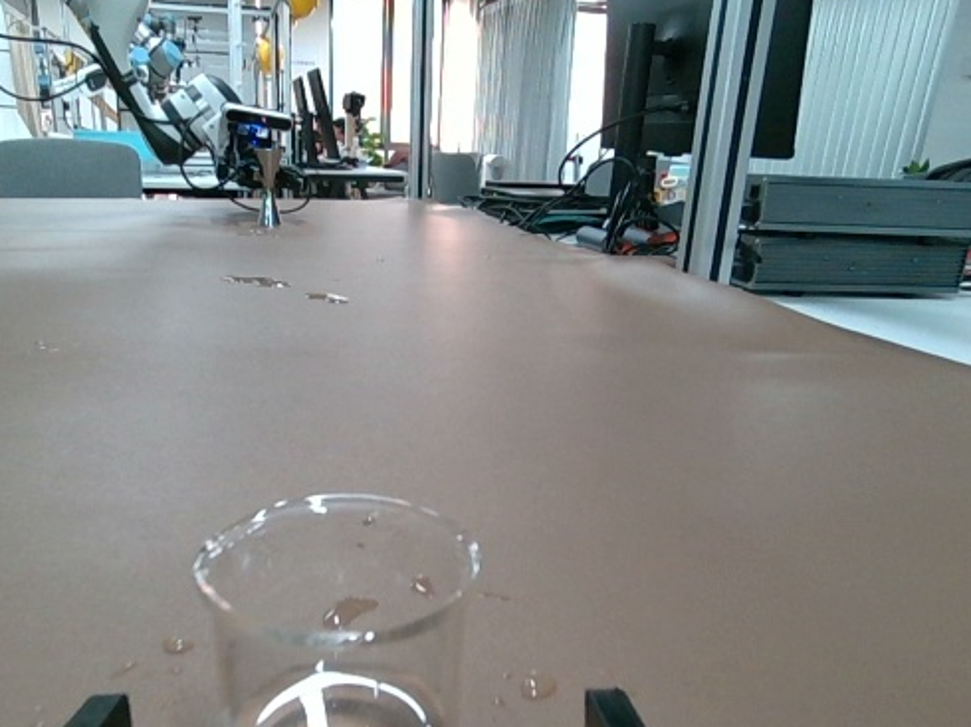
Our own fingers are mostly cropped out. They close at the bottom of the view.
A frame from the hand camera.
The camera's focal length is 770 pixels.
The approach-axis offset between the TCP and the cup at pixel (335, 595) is 7 cm.
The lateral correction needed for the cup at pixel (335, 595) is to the left.
